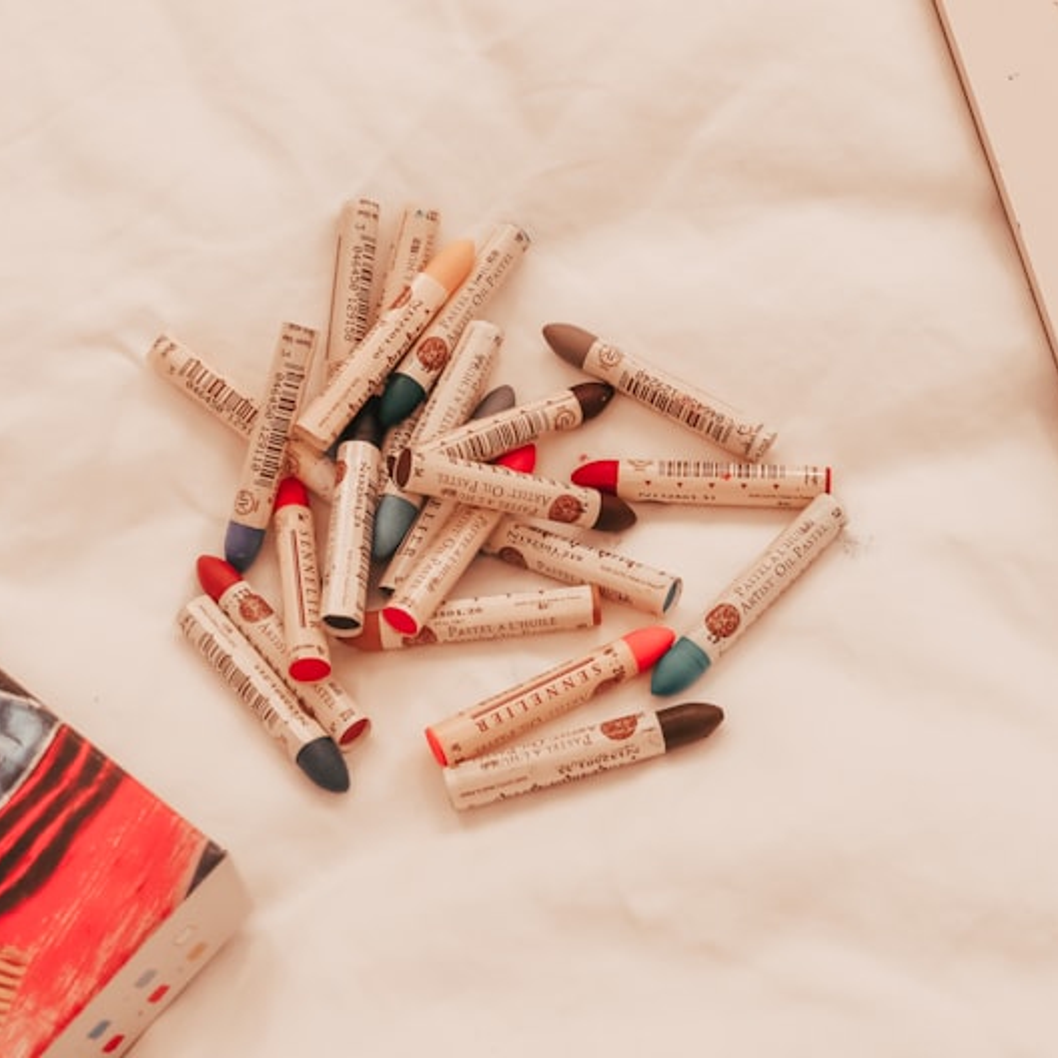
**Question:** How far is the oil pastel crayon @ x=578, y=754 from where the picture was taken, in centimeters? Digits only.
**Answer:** 48.4

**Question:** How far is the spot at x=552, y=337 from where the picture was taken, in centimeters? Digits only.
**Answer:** 52.6

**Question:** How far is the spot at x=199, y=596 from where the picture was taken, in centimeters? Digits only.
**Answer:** 51.0

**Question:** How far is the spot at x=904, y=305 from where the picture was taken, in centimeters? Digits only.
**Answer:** 53.0

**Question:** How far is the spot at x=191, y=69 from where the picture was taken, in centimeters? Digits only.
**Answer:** 55.4

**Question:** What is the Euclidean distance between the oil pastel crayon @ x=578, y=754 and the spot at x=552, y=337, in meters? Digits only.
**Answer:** 0.113

